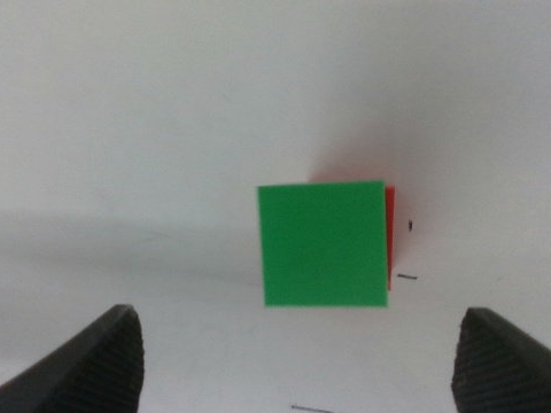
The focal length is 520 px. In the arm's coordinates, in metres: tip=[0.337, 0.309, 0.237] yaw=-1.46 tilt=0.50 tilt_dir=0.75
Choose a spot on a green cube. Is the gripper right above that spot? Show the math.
Green cube: pixel (324, 246)
Where the gripper would land: (362, 291)
Gap right in the picture ~ -0.016 m
Gap up in the picture ~ 0.019 m
Picture right, in the arm's axes = (cos(yaw), sin(yaw)) = (cos(-1.46), sin(-1.46)) = (0.111, -0.994)
Picture up, in the arm's axes = (-sin(yaw), cos(yaw)) = (0.994, 0.111)
Move = gap right * picture right + gap up * picture up = -0.016 * (0.111, -0.994) + 0.019 * (0.994, 0.111) = (0.017, 0.018) m
Target = tip + move = (0.337, 0.309) + (0.017, 0.018) = (0.354, 0.327) m
Distance to move = sqrt(0.017**2 + 0.018**2) = 0.025 m
Lined up (within 0.02 m)? 0.025 >= 0.02, so no
